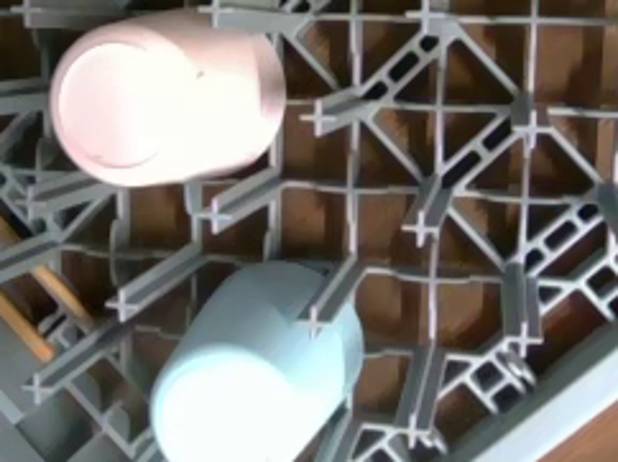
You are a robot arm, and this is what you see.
the pink cup camera distance: 28.8 centimetres
the pink cup real width: 6.1 centimetres
